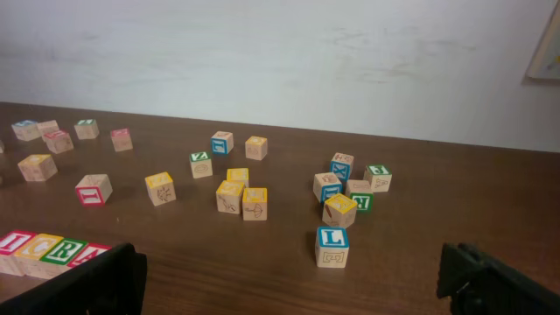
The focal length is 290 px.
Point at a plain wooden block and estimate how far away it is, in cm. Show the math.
Location: (230, 189)
Edges: (226, 211), (231, 181)
Size in pixels = √((231 - 226)² + (211 - 181)²) = 30 px
Real size ≈ 4.0 cm
Depth = focal length × real size / size in pixels = 290 × 4.0 / 30 = 38.7 cm
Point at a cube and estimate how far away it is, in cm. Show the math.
Location: (255, 197)
Edges: (255, 188), (255, 220)
Size in pixels = 220 - 188 = 32 px
Real size ≈ 4.0 cm
Depth = focal length × real size / size in pixels = 290 × 4.0 / 32 = 36.2 cm
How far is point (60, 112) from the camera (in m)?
0.692
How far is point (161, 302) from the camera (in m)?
0.266
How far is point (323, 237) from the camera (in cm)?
30.2
